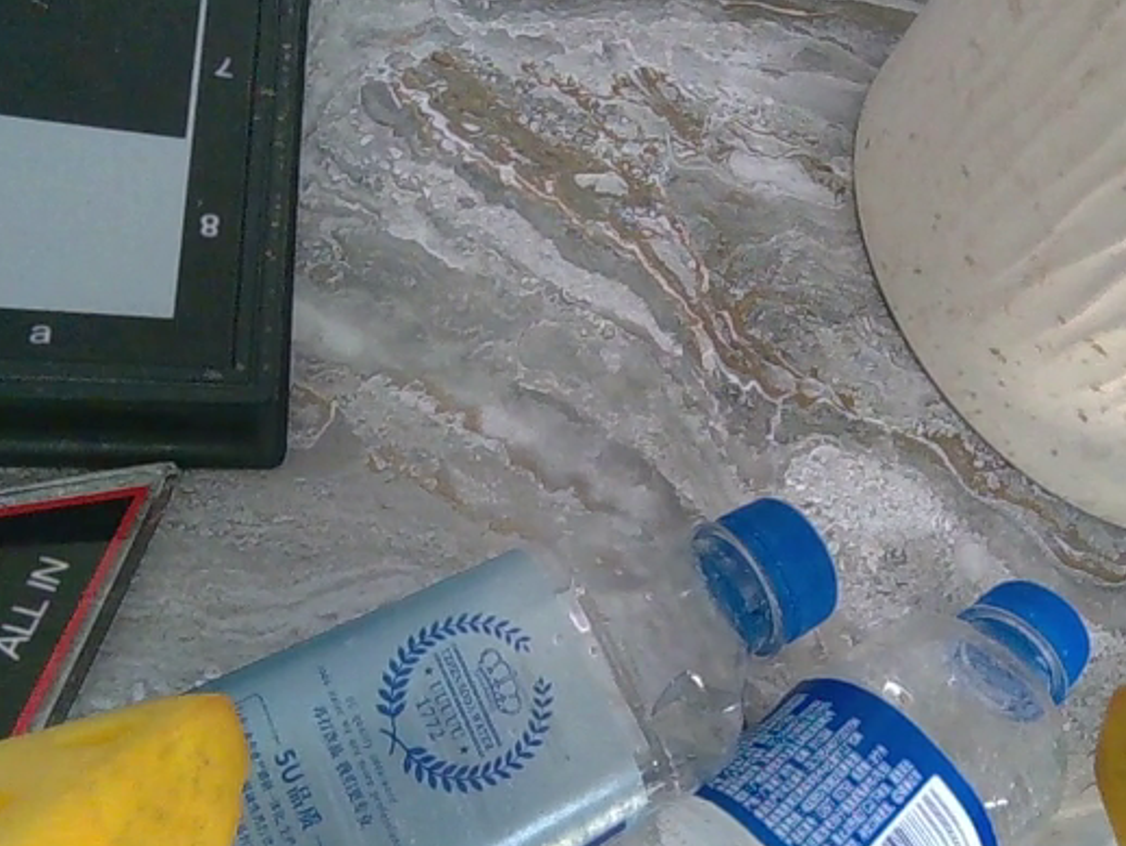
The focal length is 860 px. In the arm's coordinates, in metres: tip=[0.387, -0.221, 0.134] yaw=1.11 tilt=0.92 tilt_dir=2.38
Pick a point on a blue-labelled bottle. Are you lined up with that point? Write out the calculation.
Blue-labelled bottle: at (477, 731)
Spot straight below the gripper: (543, 758)
Gap right in the picture: about -0.012 m
Gap up in the picture: about 0.003 m
Picture right, in the arm's axes = (cos(yaw), sin(yaw)) = (cos(1.11), sin(1.11)) = (0.445, 0.896)
Picture up, in the arm's axes = (-sin(yaw), cos(yaw)) = (-0.896, 0.445)
Move = gap right * picture right + gap up * picture up = -0.012 * (0.445, 0.896) + 0.003 * (-0.896, 0.445) = (-0.008, -0.009) m
New position = tip + move = (0.387, -0.221) + (-0.008, -0.009) = (0.379, -0.230) m
Distance to move = sqrt((-0.008)^2 + (-0.009)^2) = 0.012 m
Lined up (within 0.02 m)? 0.012 < 0.02, so yes
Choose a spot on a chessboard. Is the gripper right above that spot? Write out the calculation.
Chessboard: at (129, 27)
Spot straight below the gripper: (543, 758)
Gap right in the picture: about -0.096 m
Gap up in the picture: about 0.141 m
Picture right, in the arm's axes = (cos(yaw), sin(yaw)) = (cos(1.11), sin(1.11)) = (0.445, 0.896)
Picture up, in the arm's axes = (-sin(yaw), cos(yaw)) = (-0.896, 0.445)
Move = gap right * picture right + gap up * picture up = -0.096 * (0.445, 0.896) + 0.141 * (-0.896, 0.445) = (-0.169, -0.023) m
New position = tip + move = (0.387, -0.221) + (-0.169, -0.023) = (0.218, -0.244) m
Distance to move = sqrt((-0.169)^2 + (-0.023)^2) = 0.171 m
Lined up (within 0.02 m)? 0.171 >= 0.02, so no
